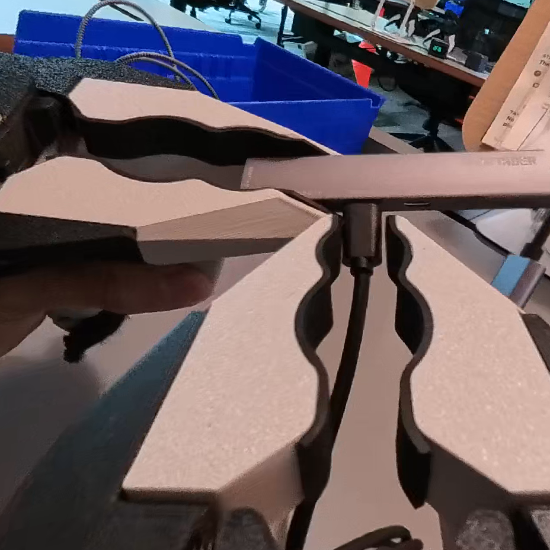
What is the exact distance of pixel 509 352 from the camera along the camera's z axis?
79mm

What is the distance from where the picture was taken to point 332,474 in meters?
0.248

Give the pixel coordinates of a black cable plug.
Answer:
(358, 229)

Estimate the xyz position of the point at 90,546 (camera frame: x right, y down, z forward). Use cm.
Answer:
(-2.1, 3.2, 6.4)

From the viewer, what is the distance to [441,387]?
7.5 centimetres

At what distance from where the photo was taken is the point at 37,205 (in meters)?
0.150

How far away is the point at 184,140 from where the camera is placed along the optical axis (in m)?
0.180

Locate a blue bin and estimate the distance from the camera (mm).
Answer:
[234, 70], 618 mm

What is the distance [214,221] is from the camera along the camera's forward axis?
149mm

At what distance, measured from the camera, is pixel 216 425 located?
0.075 metres

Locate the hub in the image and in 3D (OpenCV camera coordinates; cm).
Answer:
(411, 174), at (4.7, -3.4, 15.3)

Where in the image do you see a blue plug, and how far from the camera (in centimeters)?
(512, 278), 15.6 centimeters

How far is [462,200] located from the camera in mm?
147
